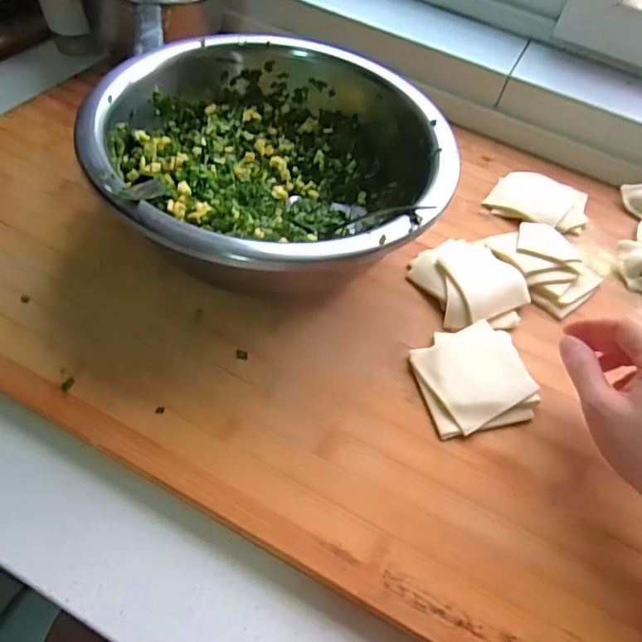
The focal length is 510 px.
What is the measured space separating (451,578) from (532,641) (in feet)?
0.165

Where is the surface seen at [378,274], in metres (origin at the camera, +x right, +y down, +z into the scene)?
(0.047, -0.039, 0.422)

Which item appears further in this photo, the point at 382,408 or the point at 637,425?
the point at 382,408

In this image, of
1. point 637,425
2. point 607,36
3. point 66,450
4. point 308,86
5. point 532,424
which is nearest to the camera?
point 637,425

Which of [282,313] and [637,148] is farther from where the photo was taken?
[637,148]

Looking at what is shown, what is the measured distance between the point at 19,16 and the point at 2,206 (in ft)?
1.149

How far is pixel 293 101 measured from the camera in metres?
0.479

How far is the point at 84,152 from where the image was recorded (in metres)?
0.332

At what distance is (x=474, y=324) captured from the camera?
0.389 metres

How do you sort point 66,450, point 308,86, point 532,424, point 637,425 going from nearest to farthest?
1. point 637,425
2. point 66,450
3. point 532,424
4. point 308,86

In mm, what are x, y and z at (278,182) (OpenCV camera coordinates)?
(-36, -117, 433)

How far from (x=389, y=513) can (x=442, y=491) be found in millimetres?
37

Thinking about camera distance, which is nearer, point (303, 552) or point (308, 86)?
point (303, 552)

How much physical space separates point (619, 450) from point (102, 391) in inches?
12.43

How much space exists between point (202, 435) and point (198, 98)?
29.7cm

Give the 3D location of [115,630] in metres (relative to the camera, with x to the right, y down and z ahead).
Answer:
(-0.110, 0.165, 0.274)

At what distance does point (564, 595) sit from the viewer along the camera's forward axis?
0.291 metres

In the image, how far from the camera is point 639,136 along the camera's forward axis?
1.894 feet

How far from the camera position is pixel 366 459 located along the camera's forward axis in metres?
0.328

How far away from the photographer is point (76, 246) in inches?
15.84

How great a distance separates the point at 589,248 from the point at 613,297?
6.4 cm

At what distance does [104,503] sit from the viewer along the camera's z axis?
306mm

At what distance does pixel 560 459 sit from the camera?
34.2 cm
